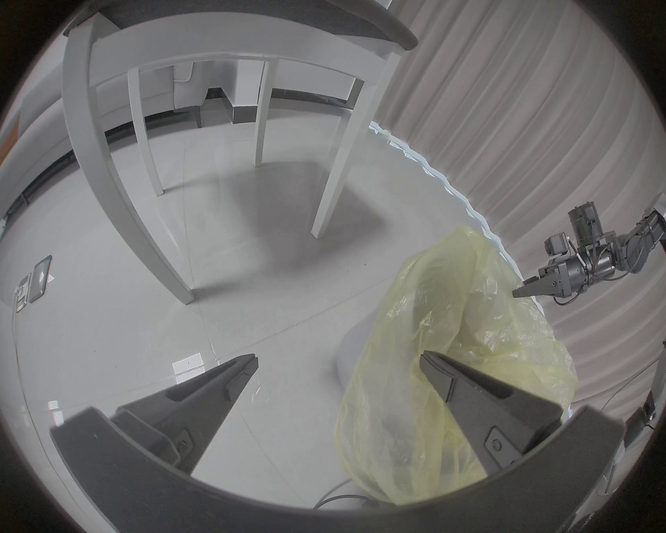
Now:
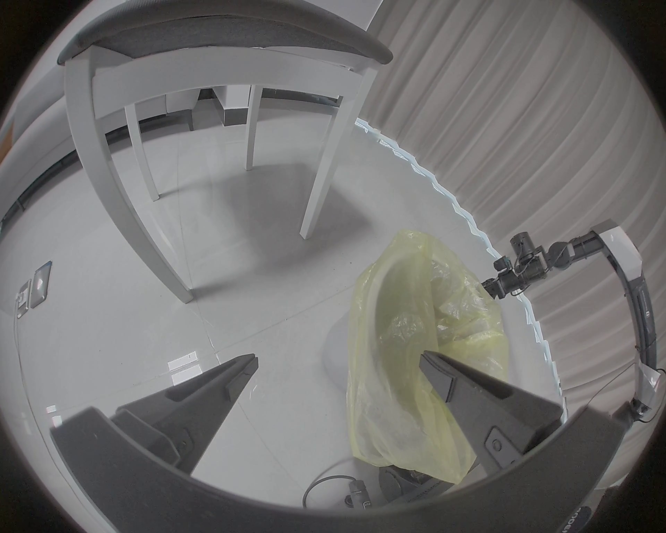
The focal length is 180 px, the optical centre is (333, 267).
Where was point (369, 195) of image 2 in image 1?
[382, 195]
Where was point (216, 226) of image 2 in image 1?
[222, 223]
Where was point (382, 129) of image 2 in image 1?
[392, 131]
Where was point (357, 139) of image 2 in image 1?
[368, 140]
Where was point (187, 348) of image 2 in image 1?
[187, 351]
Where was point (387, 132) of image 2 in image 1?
[398, 134]
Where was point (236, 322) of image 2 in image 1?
[240, 326]
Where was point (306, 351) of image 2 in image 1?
[317, 360]
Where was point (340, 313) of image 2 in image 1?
[354, 319]
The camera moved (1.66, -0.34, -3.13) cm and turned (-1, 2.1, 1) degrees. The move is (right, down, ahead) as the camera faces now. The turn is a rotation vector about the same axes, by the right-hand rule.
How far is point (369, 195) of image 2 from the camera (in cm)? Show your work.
Same point in image 1: (382, 195)
Lens distortion: small
With the camera's turn undone = (382, 195) rotated by (1, -2.1, -1) degrees = (374, 191)
Parallax in x = 374 - 369 = 5 px, too small to triangulate
Depth by eye: about 72.6 cm
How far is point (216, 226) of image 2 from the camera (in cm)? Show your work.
Same point in image 1: (222, 223)
Lens distortion: too large to triangulate
Depth by eye: about 41.7 cm
